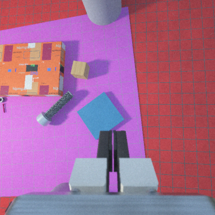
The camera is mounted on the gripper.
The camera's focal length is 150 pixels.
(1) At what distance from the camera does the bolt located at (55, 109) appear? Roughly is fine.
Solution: About 350 mm
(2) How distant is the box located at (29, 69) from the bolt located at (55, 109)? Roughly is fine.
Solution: About 119 mm
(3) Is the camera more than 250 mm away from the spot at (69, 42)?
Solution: Yes
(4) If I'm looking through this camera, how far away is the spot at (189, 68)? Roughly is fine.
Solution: About 339 mm
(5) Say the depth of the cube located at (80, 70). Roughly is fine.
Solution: About 341 mm
